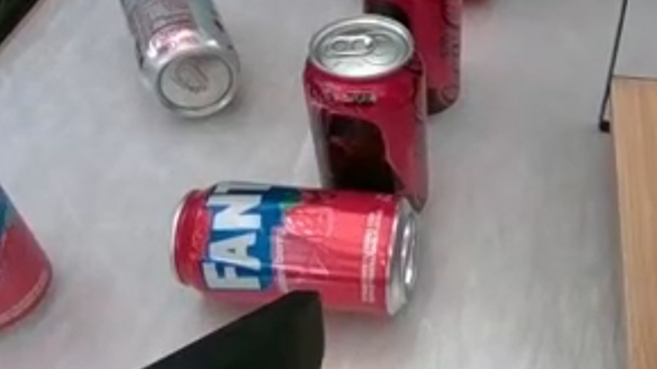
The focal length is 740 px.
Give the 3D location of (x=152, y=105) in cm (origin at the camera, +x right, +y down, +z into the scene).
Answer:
(-12.2, -5.7, 56.6)

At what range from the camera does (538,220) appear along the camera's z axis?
45.1 centimetres

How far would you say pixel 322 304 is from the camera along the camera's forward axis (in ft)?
1.293

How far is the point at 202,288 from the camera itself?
40.7cm

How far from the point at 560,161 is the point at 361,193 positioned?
16.2cm

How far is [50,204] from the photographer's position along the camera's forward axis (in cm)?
50.8

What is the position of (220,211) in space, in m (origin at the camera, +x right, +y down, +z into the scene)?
(-0.053, 0.014, 0.398)

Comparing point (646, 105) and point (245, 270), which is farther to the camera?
point (646, 105)

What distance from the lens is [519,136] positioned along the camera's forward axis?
503 mm

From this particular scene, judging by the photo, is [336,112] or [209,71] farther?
[209,71]

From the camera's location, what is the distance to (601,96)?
525mm

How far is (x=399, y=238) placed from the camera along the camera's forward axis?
0.383 metres

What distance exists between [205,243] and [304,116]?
0.172 meters

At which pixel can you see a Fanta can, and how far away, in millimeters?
(297,250), 384 millimeters

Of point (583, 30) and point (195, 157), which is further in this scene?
point (583, 30)

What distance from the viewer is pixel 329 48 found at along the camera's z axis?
0.390m

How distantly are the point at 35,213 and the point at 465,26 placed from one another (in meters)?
0.341

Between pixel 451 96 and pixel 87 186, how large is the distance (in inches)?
9.76
